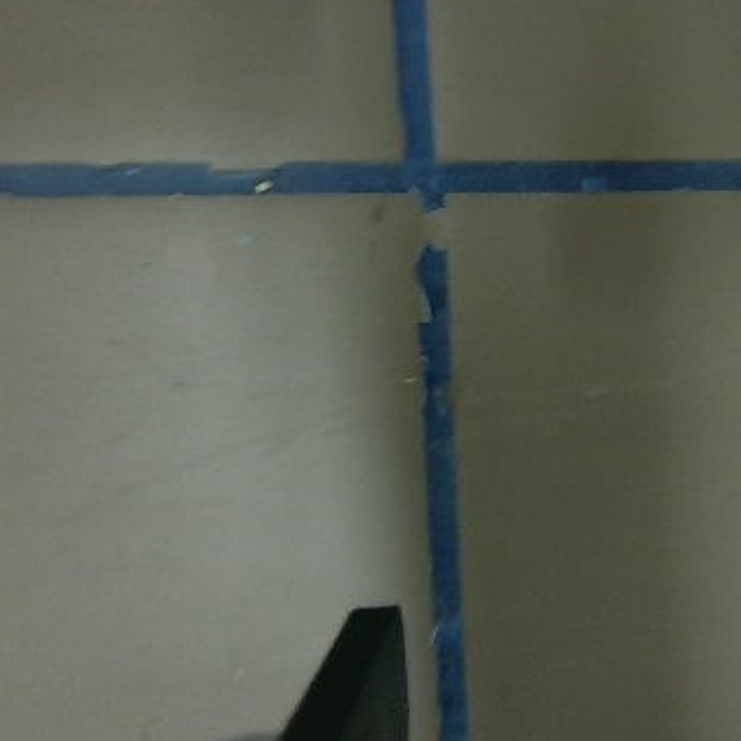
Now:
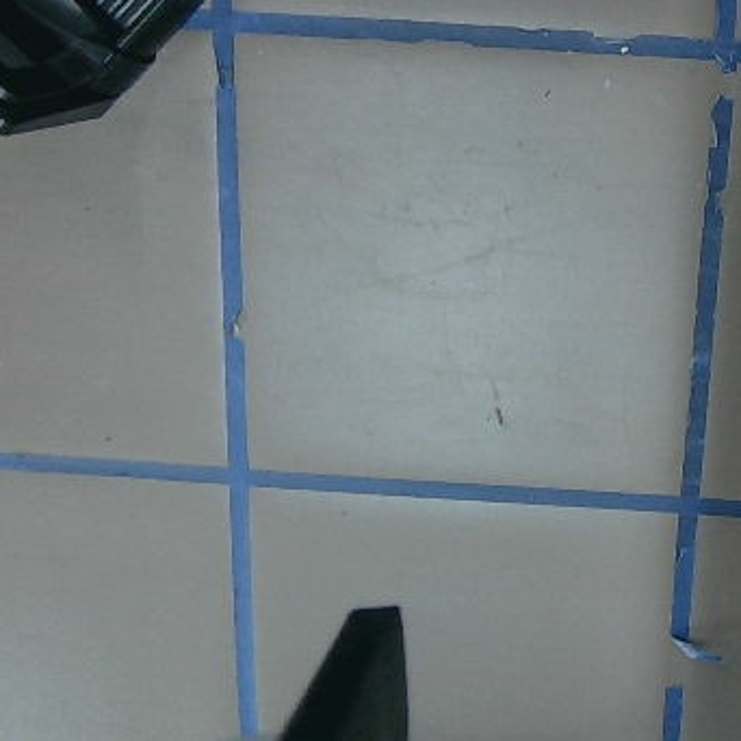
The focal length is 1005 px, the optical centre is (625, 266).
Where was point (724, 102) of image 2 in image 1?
[433, 255]
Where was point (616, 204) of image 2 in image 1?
[284, 419]
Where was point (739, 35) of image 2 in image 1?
[443, 155]
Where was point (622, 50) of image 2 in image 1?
[261, 188]
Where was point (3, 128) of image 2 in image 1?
out of view
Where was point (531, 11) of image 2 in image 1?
[109, 141]
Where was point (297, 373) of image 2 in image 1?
out of view
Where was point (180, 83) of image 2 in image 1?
out of view
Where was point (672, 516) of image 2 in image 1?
out of view
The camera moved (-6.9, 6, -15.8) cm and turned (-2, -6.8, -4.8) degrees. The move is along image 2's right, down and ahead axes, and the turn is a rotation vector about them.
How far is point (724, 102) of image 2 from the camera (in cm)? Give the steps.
Match in image 1: (433, 255)
Lens distortion: small
Corrected for the turn = (433, 255) rotated by (2, 6.8, 4.8) degrees = (557, 209)
Disparity in x = 557 − 724 = -167 px
Pixels from centre = 557 − 625 = -68 px
Depth = (focal length × move right − pixels from centre × move ahead) ÷ disparity = (1005 × (-6.9) − (-68) × (-15.8)) ÷ (-167) = (-6934.5 − 1074.4) ÷ (-167) = -8008.9 ÷ (-167) = 48.0 cm
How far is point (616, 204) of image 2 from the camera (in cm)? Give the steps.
Match in image 1: (284, 419)
Lens distortion: small
Corrected for the turn = (284, 419) rotated by (2, 6.8, 4.8) degrees = (404, 356)
Disparity in x = 404 − 616 = -212 px
Pixels from centre = 404 − 625 = -221 px
Depth = (focal length × move right − pixels from centre × move ahead) ÷ disparity = (1005 × (-6.9) − (-221) × (-15.8)) ÷ (-212) = (-6934.5 − 3491.8) ÷ (-212) = -10426.3 ÷ (-212) = 49.2 cm
